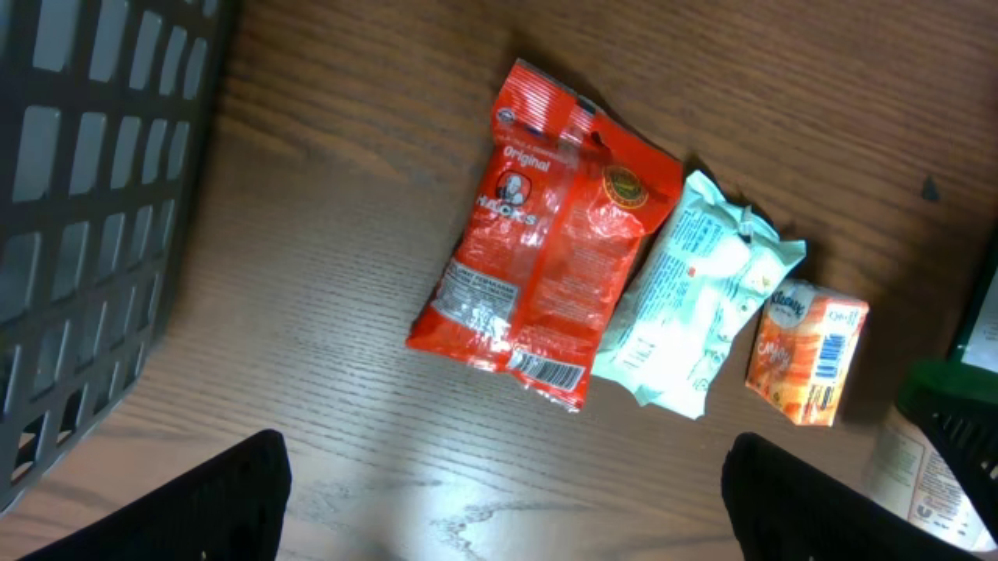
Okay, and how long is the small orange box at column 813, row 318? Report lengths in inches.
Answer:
2.9 inches
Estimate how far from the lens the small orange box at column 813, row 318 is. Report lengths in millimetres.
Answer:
272 millimetres
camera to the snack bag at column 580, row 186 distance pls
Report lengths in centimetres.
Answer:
25.8 centimetres
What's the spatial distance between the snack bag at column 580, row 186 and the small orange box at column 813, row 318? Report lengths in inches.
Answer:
5.7 inches
